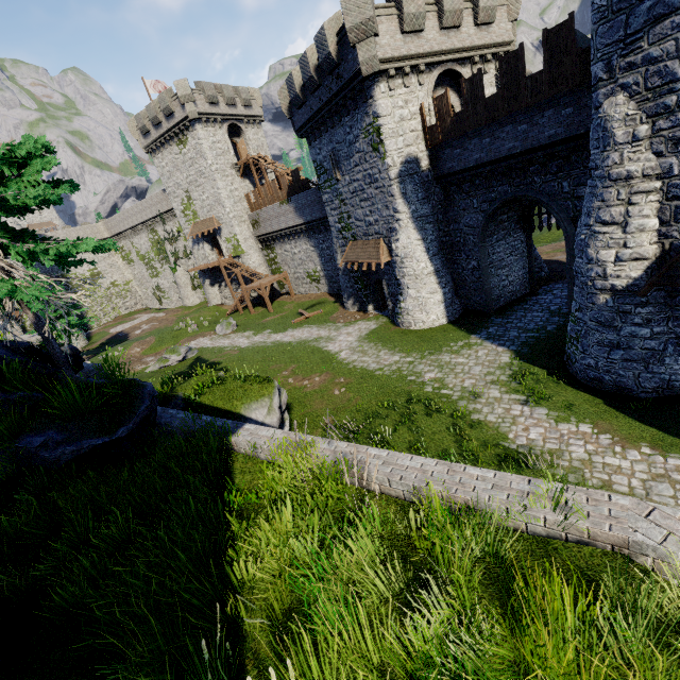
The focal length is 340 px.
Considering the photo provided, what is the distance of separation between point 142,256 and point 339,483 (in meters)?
63.7

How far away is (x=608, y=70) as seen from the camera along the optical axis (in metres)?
9.48

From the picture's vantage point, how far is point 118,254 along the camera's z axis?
60.2 m

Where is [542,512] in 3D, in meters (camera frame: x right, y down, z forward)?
(2.18, 1.86, 3.66)

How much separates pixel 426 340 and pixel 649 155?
1222cm

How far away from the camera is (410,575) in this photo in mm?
3434

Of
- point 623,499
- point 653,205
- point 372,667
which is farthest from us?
point 653,205

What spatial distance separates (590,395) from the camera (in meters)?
12.1

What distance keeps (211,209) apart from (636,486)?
4233 cm

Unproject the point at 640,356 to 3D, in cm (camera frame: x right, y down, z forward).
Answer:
(985, 54, 1116)

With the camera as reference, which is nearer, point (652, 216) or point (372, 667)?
point (372, 667)

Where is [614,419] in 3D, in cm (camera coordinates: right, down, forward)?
(874, 252, 1082)

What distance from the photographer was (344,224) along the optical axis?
25.8 metres

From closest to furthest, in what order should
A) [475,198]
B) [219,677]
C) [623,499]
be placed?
[219,677], [623,499], [475,198]

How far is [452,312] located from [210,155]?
102 ft

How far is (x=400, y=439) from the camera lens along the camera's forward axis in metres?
12.8

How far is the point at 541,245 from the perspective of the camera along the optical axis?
3306cm

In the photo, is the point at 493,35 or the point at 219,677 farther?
the point at 493,35

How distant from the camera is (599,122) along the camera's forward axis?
10000 mm

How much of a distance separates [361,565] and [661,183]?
1251cm

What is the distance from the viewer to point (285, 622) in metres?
3.31

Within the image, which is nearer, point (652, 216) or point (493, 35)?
point (652, 216)

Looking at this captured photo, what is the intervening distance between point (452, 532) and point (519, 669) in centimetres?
106
